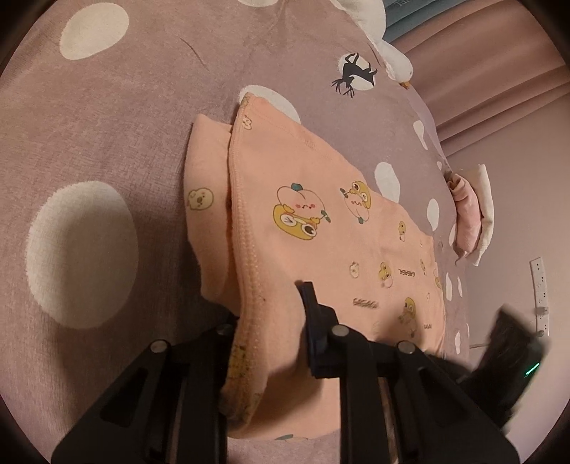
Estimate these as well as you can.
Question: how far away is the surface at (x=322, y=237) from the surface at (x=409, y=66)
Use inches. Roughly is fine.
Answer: It comes to 34 inches.

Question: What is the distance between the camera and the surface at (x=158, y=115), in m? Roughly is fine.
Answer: Approximately 0.11 meters.

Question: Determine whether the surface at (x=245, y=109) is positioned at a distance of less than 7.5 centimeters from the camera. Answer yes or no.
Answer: No

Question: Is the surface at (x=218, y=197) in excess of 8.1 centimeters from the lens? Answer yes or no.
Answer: Yes

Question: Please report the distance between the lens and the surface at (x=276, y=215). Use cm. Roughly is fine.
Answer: Roughly 14 centimeters from the viewpoint.

